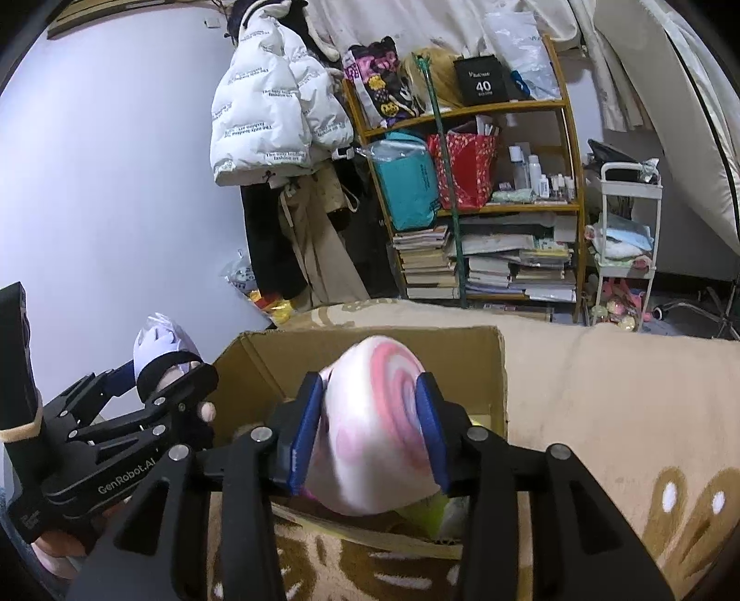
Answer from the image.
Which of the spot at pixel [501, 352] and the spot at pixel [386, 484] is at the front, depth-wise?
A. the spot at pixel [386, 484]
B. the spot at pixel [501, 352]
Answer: A
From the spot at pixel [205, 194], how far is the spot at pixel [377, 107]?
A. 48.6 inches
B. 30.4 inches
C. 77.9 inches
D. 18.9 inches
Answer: B
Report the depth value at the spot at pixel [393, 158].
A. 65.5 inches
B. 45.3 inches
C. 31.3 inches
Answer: C
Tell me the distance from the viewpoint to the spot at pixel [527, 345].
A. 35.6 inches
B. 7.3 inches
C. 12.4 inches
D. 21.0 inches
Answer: C
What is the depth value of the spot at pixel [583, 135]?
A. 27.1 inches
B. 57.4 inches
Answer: A
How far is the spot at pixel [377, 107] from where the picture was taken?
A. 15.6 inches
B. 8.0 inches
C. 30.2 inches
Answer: C
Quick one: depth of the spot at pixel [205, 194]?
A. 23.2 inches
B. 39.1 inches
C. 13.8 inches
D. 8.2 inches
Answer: B
